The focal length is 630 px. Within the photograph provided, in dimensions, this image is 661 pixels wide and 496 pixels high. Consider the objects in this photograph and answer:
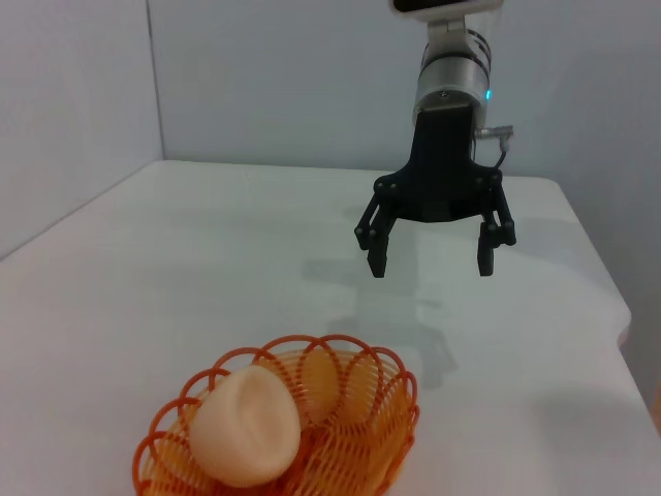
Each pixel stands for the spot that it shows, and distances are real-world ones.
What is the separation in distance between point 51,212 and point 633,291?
78.6cm

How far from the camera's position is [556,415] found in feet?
1.362

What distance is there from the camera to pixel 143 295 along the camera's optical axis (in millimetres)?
562

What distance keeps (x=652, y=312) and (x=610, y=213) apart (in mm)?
170

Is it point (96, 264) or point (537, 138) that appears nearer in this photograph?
point (96, 264)

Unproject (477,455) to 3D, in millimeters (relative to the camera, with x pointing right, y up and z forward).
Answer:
(92, -123, 381)

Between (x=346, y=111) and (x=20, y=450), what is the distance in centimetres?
62.1

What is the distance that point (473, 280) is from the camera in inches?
23.34

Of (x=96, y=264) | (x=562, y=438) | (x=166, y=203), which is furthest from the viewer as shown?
(x=166, y=203)

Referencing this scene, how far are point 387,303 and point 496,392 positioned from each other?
0.461 ft

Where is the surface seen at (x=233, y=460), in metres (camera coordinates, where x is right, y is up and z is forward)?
(-0.046, -0.107, 0.321)

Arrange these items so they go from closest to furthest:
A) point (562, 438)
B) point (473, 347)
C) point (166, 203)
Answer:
point (562, 438) → point (473, 347) → point (166, 203)

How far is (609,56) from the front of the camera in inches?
31.34

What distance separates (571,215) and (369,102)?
30.3cm

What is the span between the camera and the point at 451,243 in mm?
676

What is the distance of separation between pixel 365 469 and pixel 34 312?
325 millimetres

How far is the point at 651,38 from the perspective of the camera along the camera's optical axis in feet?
2.554

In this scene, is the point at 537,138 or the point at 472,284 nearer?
the point at 472,284

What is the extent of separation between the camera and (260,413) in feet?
1.135

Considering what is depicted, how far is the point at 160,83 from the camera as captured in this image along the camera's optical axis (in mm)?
893

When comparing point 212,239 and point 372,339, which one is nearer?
point 372,339

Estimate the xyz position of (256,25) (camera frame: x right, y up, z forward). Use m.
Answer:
(-0.089, 0.299, 0.838)

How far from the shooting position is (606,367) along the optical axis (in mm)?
466
